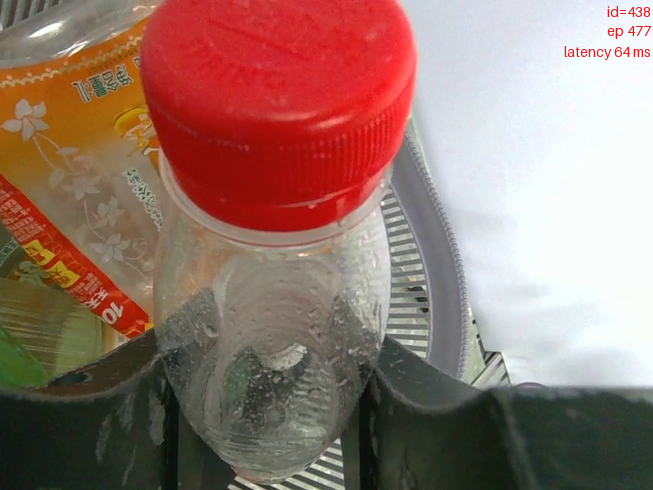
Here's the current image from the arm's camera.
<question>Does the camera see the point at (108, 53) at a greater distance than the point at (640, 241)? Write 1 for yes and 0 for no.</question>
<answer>0</answer>
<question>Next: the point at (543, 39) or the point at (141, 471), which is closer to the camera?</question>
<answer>the point at (141, 471)</answer>
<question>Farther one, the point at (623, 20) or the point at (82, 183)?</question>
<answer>the point at (623, 20)</answer>
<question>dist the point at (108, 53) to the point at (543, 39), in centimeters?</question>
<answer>about 72.8 centimetres</answer>
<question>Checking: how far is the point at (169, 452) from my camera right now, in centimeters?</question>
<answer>about 10.6 centimetres</answer>
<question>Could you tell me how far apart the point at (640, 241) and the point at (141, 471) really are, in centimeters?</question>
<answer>about 78.0 centimetres</answer>
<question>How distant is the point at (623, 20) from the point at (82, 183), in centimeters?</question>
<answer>about 73.7 centimetres</answer>
